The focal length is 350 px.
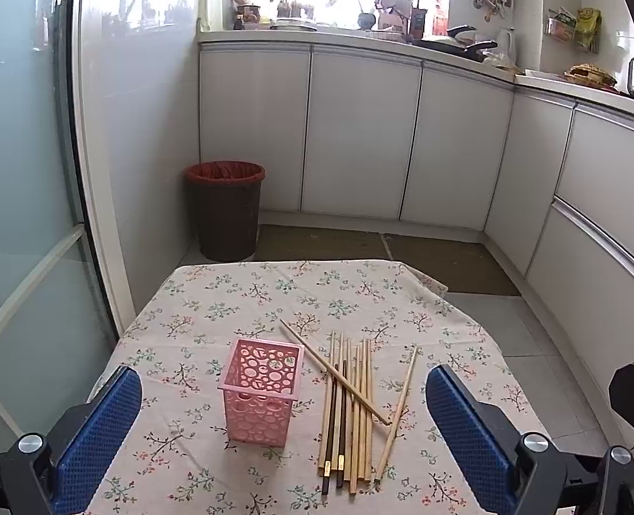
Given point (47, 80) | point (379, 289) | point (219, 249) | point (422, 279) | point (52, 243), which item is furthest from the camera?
point (219, 249)

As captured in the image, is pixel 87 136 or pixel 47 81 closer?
pixel 47 81

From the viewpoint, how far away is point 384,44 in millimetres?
1059

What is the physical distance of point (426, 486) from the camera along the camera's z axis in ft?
1.06

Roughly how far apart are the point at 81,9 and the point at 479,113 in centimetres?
130.8

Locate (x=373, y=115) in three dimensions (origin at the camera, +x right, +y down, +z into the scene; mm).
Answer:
(213, -516, 1198)

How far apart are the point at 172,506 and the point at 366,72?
4.215 ft

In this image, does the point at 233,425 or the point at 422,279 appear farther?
the point at 422,279

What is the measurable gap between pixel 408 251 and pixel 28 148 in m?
1.28

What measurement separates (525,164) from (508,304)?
20.18 inches

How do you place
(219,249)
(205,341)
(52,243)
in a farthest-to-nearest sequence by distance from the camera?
(219,249) → (205,341) → (52,243)

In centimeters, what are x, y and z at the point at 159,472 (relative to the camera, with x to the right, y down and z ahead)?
(-16.7, 23.3, 30.1)

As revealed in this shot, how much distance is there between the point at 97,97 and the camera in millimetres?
366

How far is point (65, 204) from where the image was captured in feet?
1.18

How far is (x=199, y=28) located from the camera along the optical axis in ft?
3.28

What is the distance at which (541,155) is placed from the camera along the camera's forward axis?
1.00 metres

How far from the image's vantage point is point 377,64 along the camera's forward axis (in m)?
1.10

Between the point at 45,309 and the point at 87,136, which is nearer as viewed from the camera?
the point at 45,309

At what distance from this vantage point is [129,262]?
0.76m

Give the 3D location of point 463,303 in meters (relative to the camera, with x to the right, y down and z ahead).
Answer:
(0.491, 0.148, 1.100)

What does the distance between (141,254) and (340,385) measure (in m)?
0.64

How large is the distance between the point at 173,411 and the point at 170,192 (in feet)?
2.57

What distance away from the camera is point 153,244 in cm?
90.8
